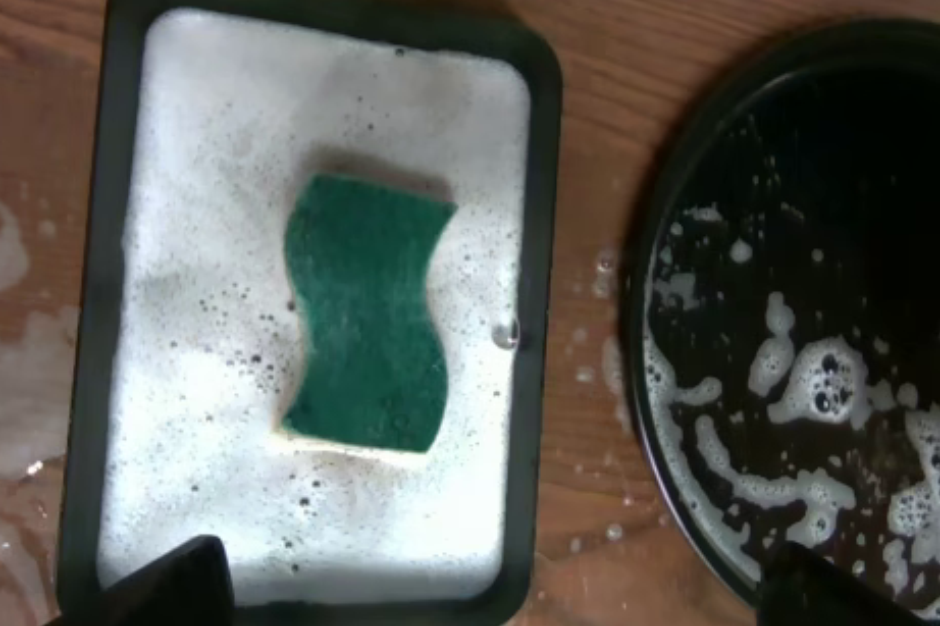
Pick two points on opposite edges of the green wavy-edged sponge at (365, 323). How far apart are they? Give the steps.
Actual size ≈ 11.2 cm
Endpoints: (360, 445), (371, 184)
Apparent size = √((371 − 360)² + (445 − 184)²) = 261 px
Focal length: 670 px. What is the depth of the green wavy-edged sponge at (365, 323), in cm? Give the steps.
Depth = focal length × actual size / apparent size = 670 × 11.2 / 261 = 28.8 cm
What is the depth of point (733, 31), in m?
0.369
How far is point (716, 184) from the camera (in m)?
0.356
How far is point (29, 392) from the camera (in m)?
0.279
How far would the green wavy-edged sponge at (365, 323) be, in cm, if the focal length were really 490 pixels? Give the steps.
Depth = focal length × actual size / apparent size = 490 × 11.2 / 261 = 21.0 cm
